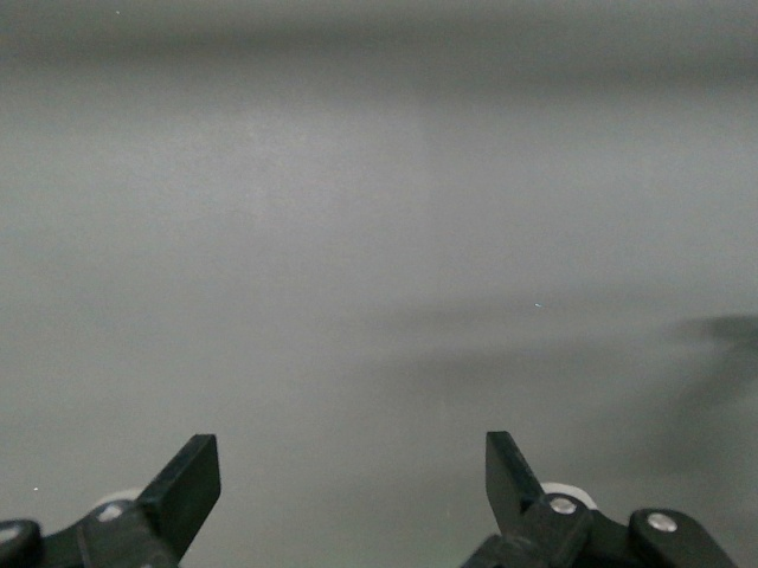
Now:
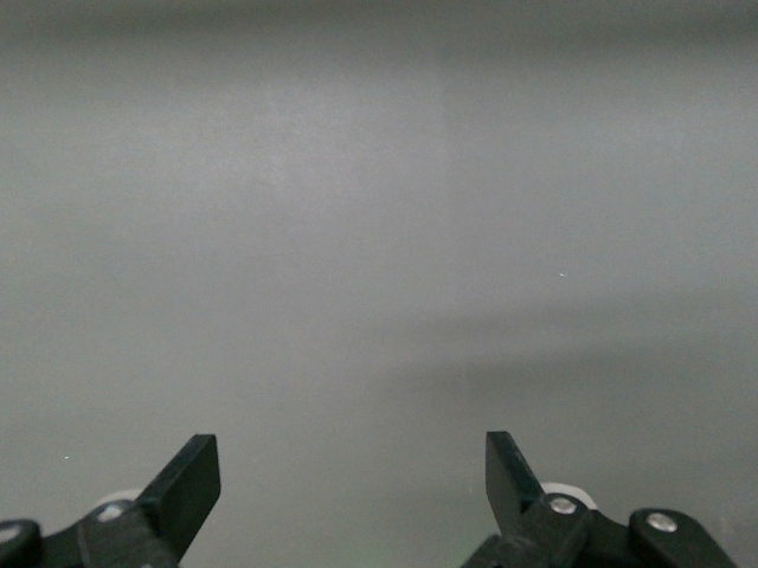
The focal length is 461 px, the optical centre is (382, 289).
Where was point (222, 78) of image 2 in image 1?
[202, 108]
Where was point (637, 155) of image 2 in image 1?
[610, 190]
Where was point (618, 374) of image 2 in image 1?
[591, 400]
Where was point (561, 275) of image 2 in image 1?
[537, 305]
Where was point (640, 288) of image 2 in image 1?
[611, 317]
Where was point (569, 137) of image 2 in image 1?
[545, 172]
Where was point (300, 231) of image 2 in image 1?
[280, 261]
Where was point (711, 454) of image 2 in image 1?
[677, 476]
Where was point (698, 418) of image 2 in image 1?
[665, 441]
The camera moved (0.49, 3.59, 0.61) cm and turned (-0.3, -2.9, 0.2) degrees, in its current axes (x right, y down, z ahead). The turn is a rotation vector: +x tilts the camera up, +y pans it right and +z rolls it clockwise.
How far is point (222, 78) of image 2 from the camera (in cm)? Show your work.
In image 1: (202, 108)
Lens distortion: small
Corrected for the turn = (202, 108) rotated by (0.3, 2.9, -0.2) degrees = (227, 109)
Disparity in y = 109 - 78 = 31 px
Pixels from centre = 109 - 289 = -180 px
Depth = (focal length * move down - pixels from centre * move ahead) / disparity = (461 * 3.59 - (-180) * 0.61) / 31 = (1654.99 - (-109.8)) / 31 = 1764.79 / 31 = 56.9 cm
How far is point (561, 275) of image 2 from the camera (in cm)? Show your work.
In image 1: (537, 305)
Lens distortion: small
Corrected for the turn = (537, 305) rotated by (0.3, 2.9, -0.2) degrees = (563, 302)
Disparity in y = 302 - 275 = 27 px
Pixels from centre = 302 - 289 = 13 px
Depth = (focal length * move down - pixels from centre * move ahead) / disparity = (461 * 3.59 - 13 * 0.61) / 27 = (1654.99 - 7.93) / 27 = 1647.06 / 27 = 61.0 cm
